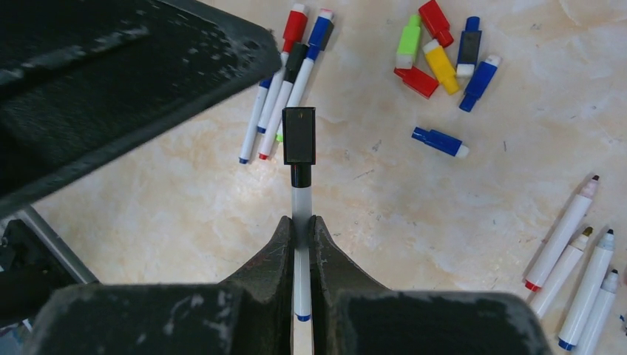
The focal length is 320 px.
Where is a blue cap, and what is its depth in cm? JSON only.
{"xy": [434, 138], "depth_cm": 23.0}
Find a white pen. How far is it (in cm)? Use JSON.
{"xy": [582, 201], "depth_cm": 20.5}
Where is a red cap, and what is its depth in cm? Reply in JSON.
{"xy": [296, 18], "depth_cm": 26.5}
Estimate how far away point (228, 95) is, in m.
0.088
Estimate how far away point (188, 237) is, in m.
0.328
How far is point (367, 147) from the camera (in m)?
0.261
